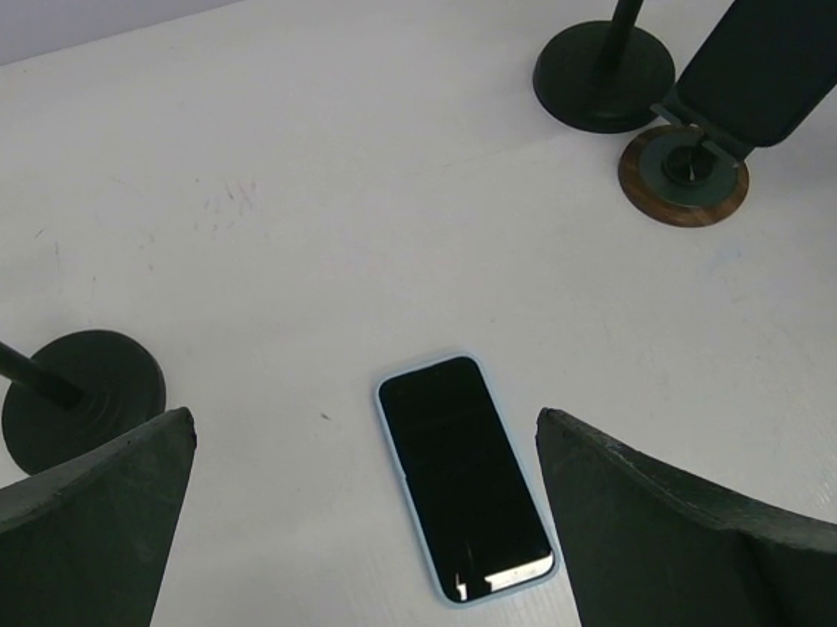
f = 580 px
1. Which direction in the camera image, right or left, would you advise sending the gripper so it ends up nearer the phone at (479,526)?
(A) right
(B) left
A
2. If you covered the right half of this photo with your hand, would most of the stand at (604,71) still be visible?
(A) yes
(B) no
B
